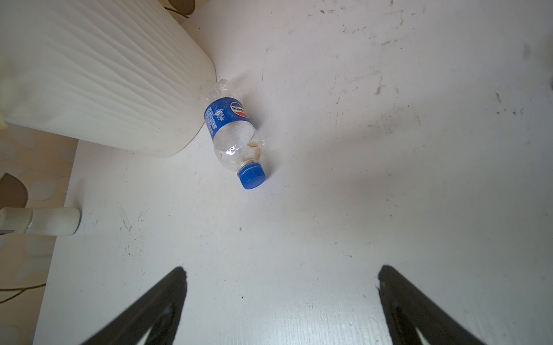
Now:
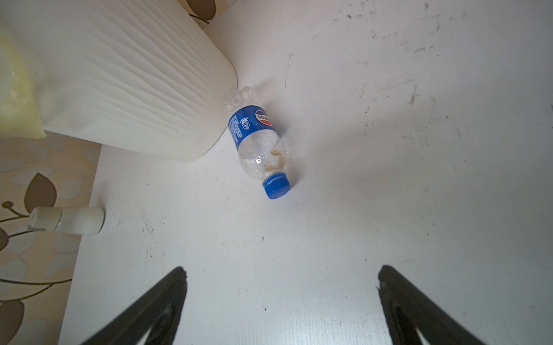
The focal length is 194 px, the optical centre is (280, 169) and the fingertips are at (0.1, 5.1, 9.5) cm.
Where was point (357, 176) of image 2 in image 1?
[328, 163]
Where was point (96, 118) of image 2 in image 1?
[62, 110]
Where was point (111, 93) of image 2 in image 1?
[78, 82]
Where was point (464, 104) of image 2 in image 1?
[423, 93]
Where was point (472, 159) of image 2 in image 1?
[430, 144]
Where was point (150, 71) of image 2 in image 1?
[120, 61]
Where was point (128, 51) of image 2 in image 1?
[96, 41]
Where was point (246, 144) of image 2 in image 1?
[221, 135]
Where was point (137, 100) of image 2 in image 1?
[108, 91]
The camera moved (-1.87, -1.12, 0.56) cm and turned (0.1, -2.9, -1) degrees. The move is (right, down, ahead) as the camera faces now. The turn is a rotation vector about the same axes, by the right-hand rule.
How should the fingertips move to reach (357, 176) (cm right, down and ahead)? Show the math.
Match in image 1: (328, 163)
Lens distortion: small
Without the rotation = (328, 163) rotated by (-0.1, 2.9, 1) degrees = (339, 164)
Shift in x = 339 - 357 = -18 px
Pixels from centre = 339 - 280 = 59 px
Depth = (focal length * move right - pixels from centre * move ahead) / shift = (194 * (-1.87) - 59 * 0.56) / (-18) = (-362.78 - 33.04) / (-18) = -395.82 / (-18) = 22.0 cm
Right of the camera ~ 8.6 cm
Down from the camera ~ 0.7 cm
Offset = (right, down, depth) - fingertips = (8.6, 0.7, 22.0) - (0.1, 5.1, 9.5) = (8.5, -4.4, 12.5) cm
Is that point where the fingertips would close? no
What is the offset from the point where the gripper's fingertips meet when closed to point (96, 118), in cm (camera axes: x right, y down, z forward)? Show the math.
Match in image 1: (62, 110)
Lens distortion: small
Without the rotation = (62, 110) rotated by (-0.1, 2.9, 1) degrees = (84, 110)
Shift in x = 84 - 96 = -12 px
Pixels from centre = 84 - 280 = -196 px
Depth = (focal length * move right - pixels from centre * move ahead) / shift = (194 * (-1.87) - (-196) * 0.56) / (-12) = (-362.78 - (-109.76)) / (-12) = -253.02 / (-12) = 21.1 cm
Right of the camera ~ -20.2 cm
Down from the camera ~ -5.1 cm
Offset = (right, down, depth) - fingertips = (-20.2, -5.1, 21.1) - (0.1, 5.1, 9.5) = (-20.3, -10.2, 11.6) cm
Is that point where the fingertips would close? no
